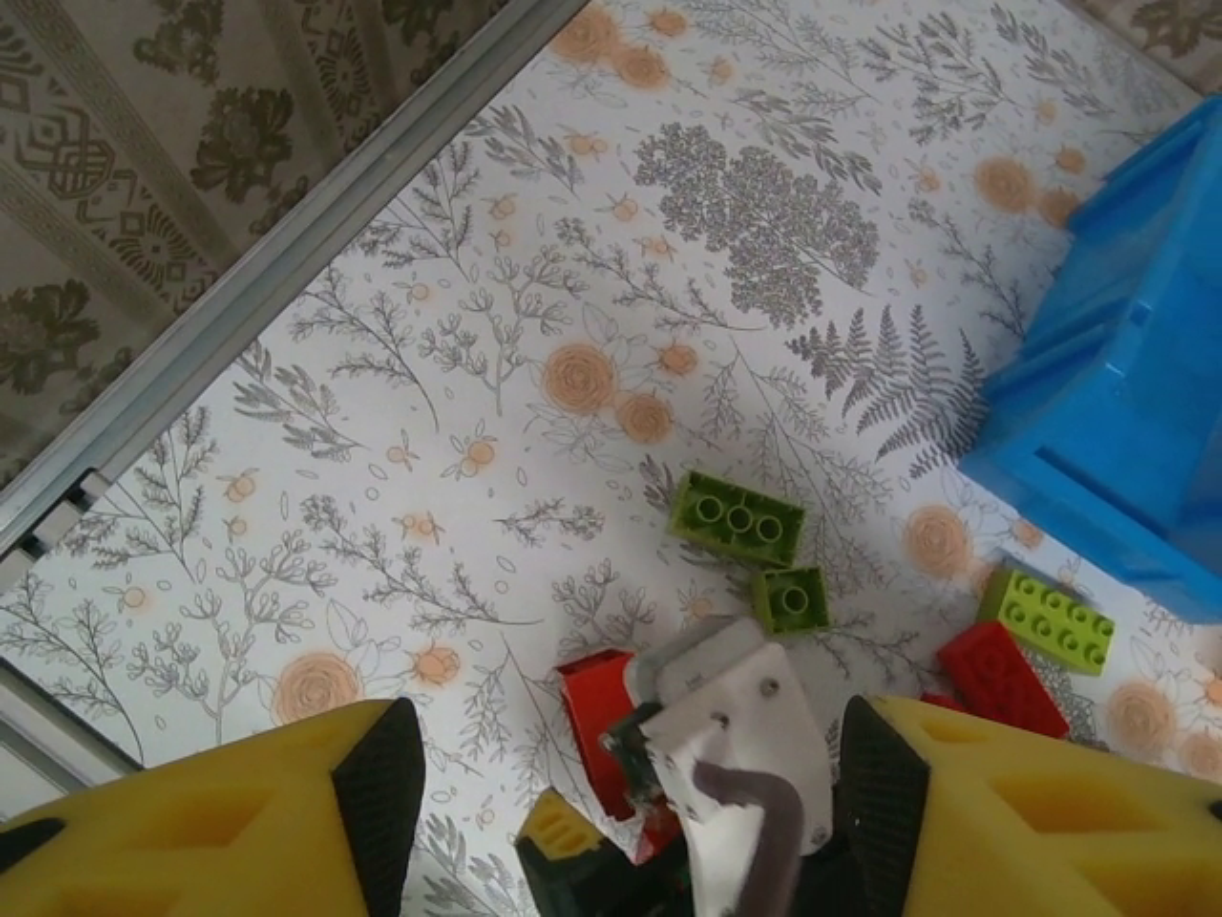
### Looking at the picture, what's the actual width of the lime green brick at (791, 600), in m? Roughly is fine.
About 0.04 m.

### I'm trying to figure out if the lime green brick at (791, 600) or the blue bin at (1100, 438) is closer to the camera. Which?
The lime green brick is in front.

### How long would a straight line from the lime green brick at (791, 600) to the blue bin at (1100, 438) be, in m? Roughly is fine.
Looks like 0.22 m.

